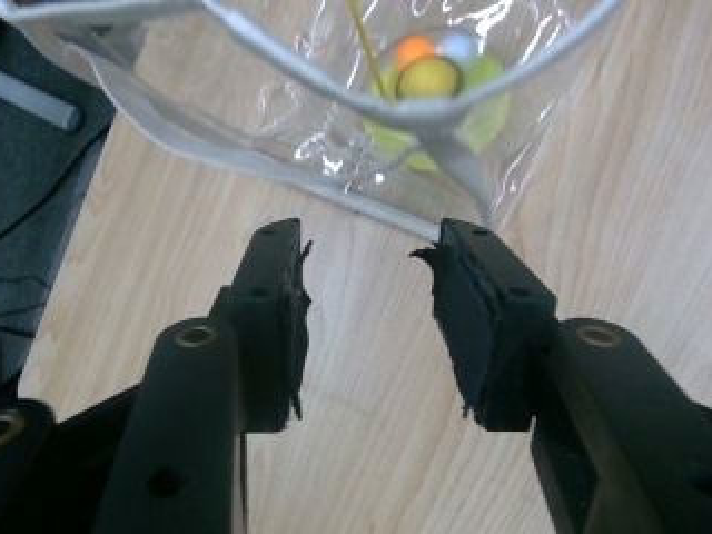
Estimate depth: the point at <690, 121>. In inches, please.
Its depth is about 11.3 inches.
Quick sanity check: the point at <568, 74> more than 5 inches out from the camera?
yes
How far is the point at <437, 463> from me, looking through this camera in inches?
12.5 inches, roughly.
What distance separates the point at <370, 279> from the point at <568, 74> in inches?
I'd say 7.2 inches.
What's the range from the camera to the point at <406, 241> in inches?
It's about 13.1 inches away.
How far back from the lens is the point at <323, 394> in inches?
Depth: 13.5 inches.
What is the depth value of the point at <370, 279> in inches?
The camera is 13.3 inches from the point at <370, 279>.
